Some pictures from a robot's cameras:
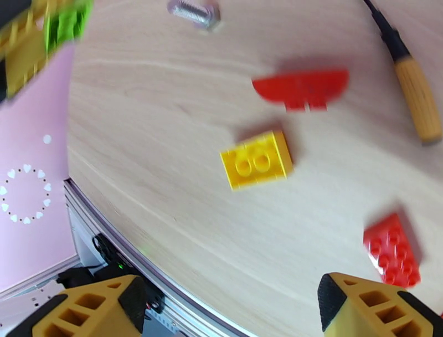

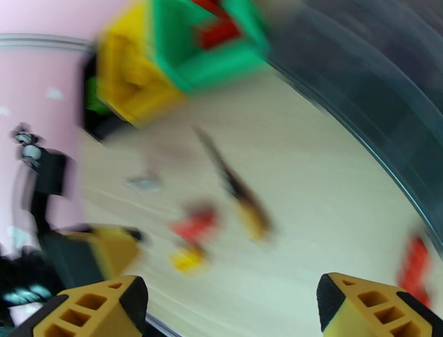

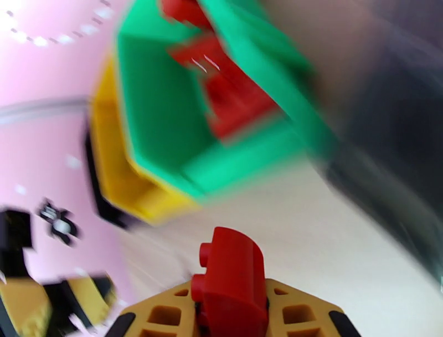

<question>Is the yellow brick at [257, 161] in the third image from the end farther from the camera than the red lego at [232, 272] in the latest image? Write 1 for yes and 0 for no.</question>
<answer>1</answer>
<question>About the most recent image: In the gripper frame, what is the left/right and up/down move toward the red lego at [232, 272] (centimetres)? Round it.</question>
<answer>0 cm to the left, 3 cm up</answer>
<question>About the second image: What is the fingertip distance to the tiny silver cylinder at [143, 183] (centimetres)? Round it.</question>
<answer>29 cm</answer>
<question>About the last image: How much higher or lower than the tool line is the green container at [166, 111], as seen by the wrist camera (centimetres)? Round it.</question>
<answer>5 cm up</answer>
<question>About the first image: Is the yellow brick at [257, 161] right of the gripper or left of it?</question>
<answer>Right</answer>
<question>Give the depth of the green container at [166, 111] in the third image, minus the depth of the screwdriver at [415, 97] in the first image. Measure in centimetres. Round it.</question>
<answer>8 cm</answer>
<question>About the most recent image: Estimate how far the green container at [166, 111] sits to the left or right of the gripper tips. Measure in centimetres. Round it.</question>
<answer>5 cm to the left</answer>
